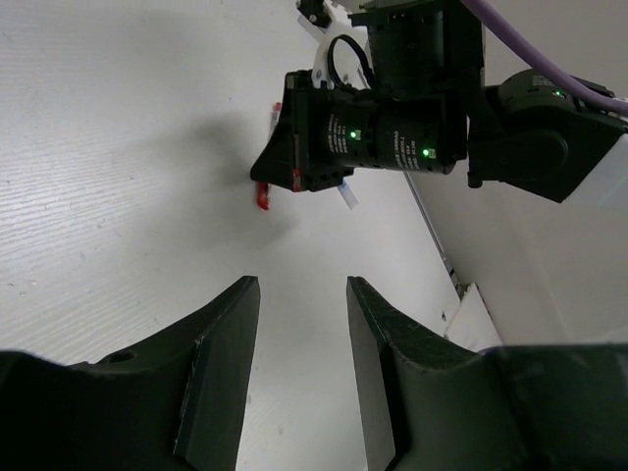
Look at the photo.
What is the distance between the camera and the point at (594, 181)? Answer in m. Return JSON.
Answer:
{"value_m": 0.236}
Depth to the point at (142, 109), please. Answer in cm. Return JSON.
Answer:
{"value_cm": 33.1}
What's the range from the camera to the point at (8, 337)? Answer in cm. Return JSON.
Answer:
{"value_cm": 22.4}
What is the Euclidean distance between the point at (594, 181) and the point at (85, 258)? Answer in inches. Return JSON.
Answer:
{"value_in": 13.3}
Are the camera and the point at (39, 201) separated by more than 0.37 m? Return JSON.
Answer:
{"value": false}
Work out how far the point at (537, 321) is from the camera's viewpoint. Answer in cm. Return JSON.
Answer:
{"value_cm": 71.9}
